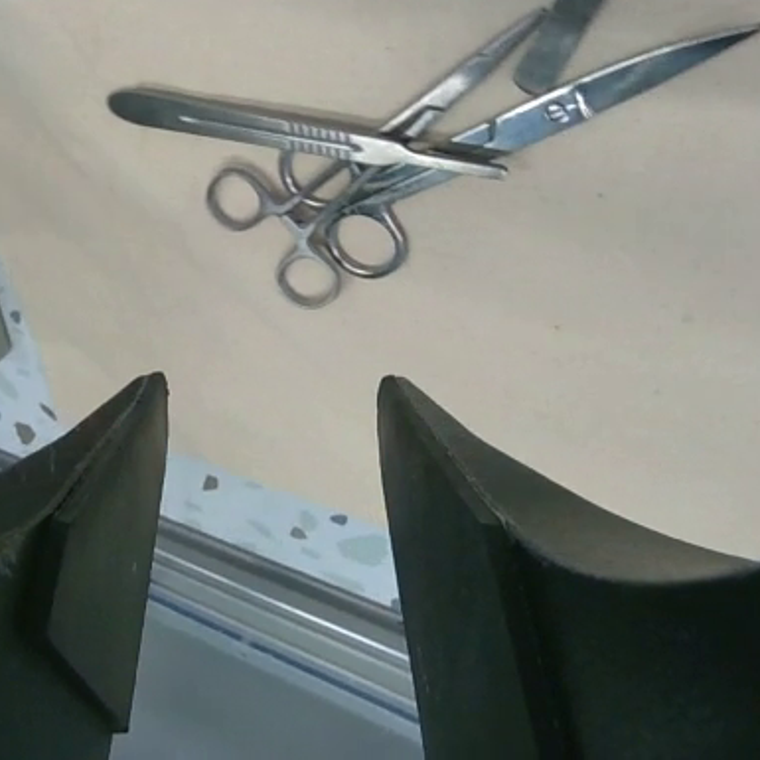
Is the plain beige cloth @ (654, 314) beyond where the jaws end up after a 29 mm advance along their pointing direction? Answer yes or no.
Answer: Yes
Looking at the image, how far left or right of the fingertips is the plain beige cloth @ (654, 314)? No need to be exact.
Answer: Right: 106 mm
